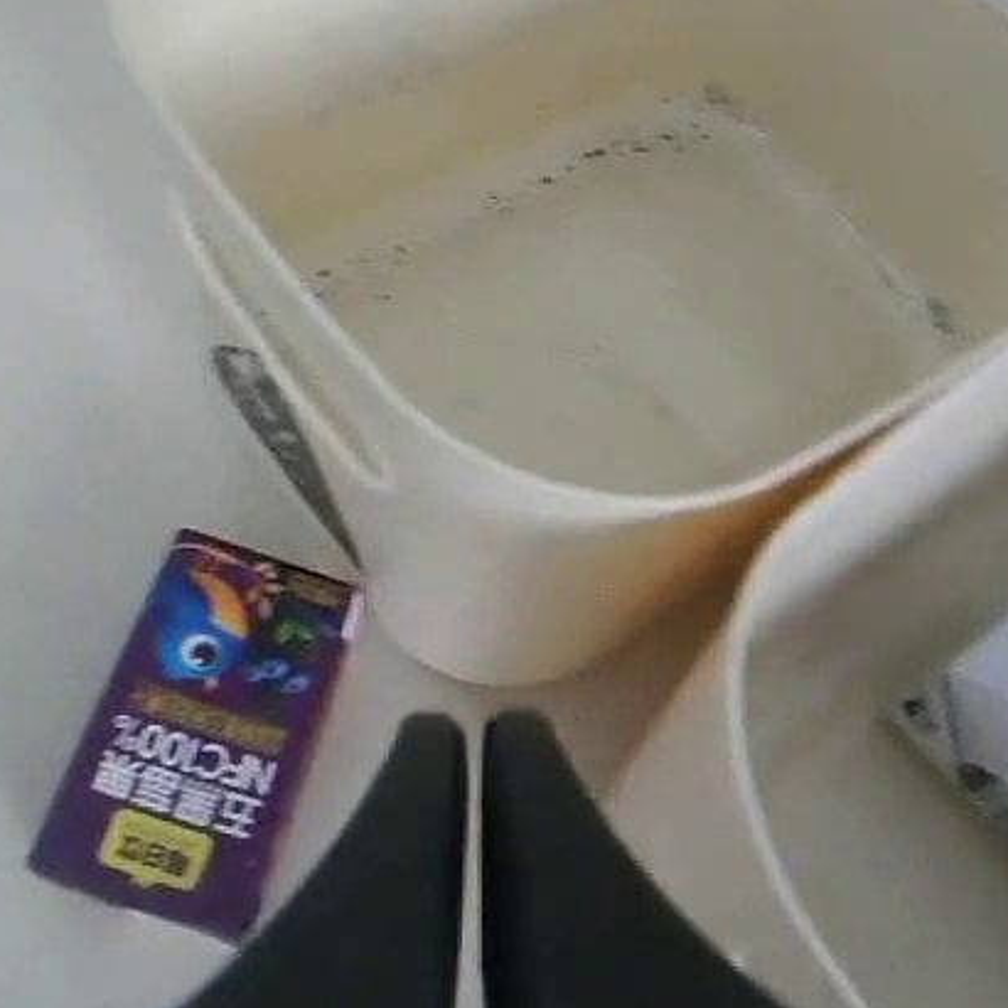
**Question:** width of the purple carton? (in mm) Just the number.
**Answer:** 50

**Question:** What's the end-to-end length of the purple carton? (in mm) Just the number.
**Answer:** 85

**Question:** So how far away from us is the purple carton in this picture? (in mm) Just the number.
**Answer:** 278

